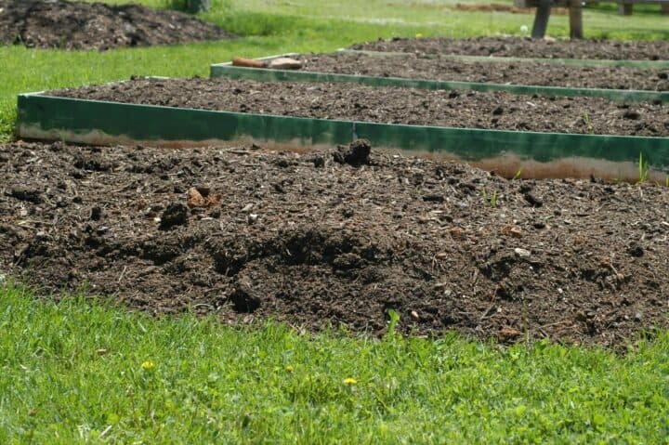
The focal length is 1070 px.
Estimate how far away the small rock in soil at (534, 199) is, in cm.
615.2
